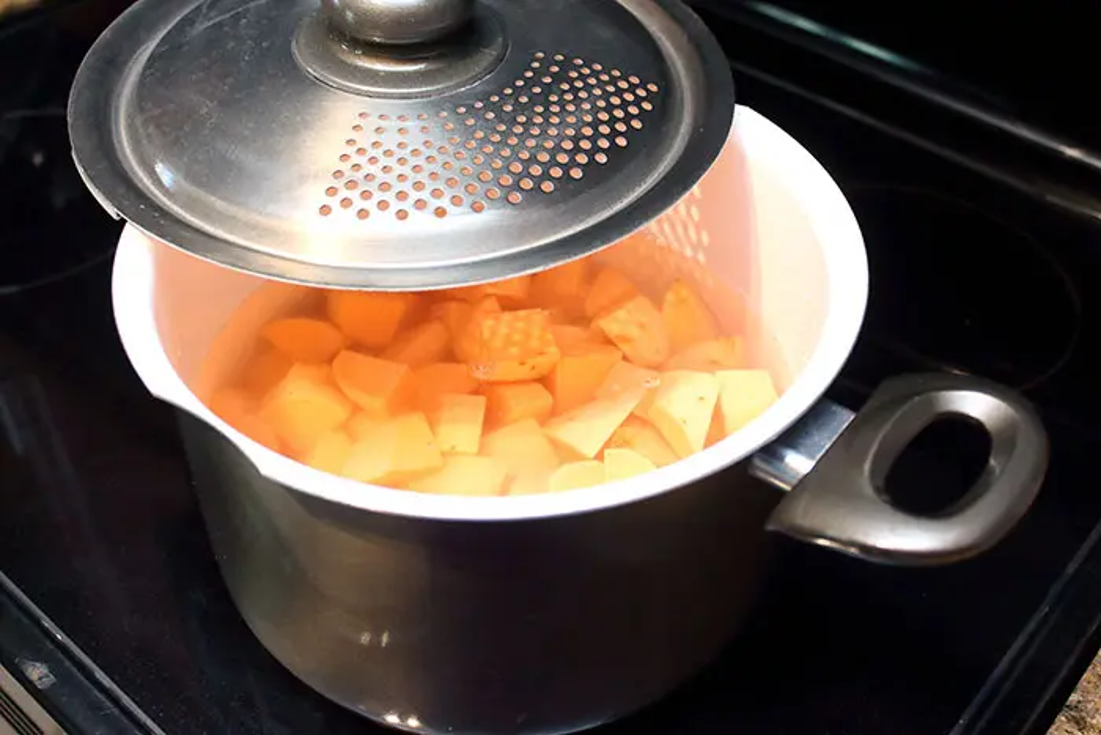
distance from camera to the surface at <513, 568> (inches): 19.8
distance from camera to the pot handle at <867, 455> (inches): 19.4
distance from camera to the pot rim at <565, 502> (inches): 19.2
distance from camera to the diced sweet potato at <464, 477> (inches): 22.2
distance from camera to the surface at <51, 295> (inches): 27.8
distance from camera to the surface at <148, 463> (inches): 25.7
